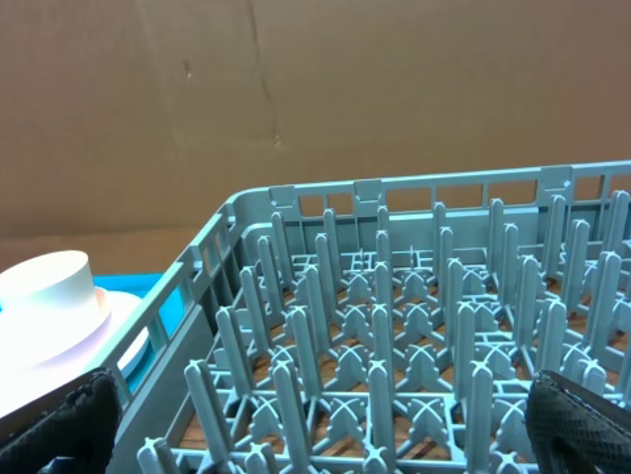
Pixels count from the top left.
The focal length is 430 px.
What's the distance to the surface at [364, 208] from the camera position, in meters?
Approx. 0.45m
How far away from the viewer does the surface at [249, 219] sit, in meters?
Approx. 0.47m
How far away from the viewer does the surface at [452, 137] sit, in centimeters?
Approx. 54cm
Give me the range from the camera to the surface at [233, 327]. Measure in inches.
Approx. 12in
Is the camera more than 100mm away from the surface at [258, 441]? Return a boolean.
True
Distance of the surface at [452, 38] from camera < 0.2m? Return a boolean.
False
